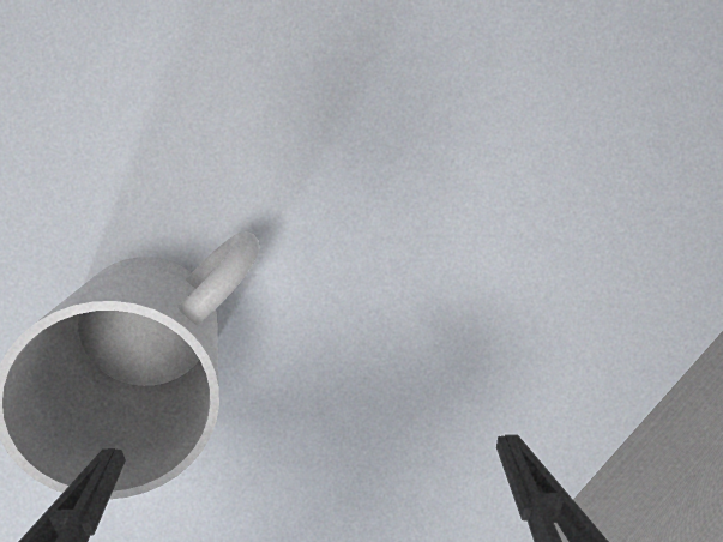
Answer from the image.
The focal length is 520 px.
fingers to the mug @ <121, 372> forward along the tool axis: 11 cm
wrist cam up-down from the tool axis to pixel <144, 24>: 9 cm up
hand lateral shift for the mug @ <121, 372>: 10 cm left
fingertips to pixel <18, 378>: 11 cm
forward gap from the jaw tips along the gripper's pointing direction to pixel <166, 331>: 12 cm
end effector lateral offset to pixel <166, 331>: 8 cm left
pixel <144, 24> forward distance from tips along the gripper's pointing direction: 17 cm
